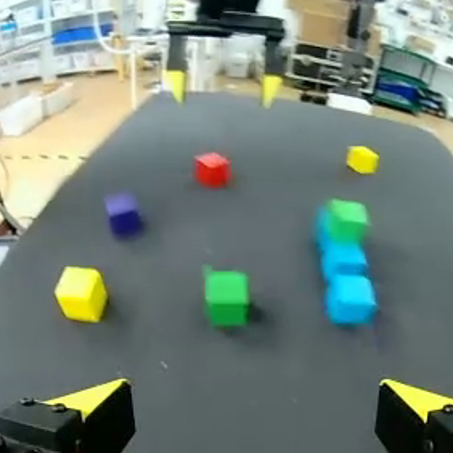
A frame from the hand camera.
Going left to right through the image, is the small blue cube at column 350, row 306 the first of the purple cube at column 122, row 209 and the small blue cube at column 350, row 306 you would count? no
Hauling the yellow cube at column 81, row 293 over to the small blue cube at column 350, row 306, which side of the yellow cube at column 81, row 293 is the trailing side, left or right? left
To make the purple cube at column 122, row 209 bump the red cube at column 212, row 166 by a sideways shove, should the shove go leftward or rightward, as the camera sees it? rightward
